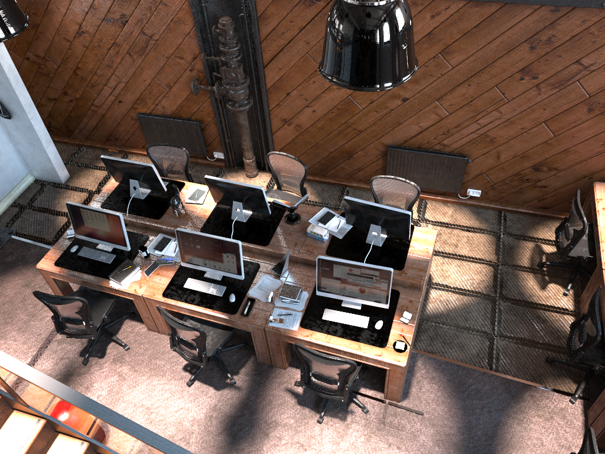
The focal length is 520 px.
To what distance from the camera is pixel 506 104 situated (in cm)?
594

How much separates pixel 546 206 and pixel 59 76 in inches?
277

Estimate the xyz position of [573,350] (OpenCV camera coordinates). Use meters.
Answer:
(2.56, 1.17, 4.95)

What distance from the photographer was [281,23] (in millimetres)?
6053

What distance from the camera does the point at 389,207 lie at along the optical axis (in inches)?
208

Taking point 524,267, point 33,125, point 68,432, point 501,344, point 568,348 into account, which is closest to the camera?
point 68,432

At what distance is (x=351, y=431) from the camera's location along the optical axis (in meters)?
5.04

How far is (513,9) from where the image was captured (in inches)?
205

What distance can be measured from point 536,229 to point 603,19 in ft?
8.58

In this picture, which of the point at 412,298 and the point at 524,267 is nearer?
the point at 412,298

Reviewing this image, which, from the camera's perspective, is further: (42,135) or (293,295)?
(42,135)

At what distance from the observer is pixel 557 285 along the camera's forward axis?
607cm

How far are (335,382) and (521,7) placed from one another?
13.3 feet

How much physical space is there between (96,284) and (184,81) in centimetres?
303

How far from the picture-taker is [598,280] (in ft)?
17.7

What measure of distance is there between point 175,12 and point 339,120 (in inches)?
94.2

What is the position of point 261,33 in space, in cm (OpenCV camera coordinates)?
(-49, -230, 622)

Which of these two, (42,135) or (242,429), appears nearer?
(242,429)

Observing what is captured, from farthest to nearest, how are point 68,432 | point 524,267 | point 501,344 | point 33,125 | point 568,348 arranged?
point 33,125, point 524,267, point 501,344, point 568,348, point 68,432

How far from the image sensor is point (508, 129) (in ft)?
20.2

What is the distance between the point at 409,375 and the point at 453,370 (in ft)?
1.50

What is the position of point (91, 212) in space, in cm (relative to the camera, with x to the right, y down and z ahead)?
(-225, -15, 559)

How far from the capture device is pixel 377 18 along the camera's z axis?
2.09 metres
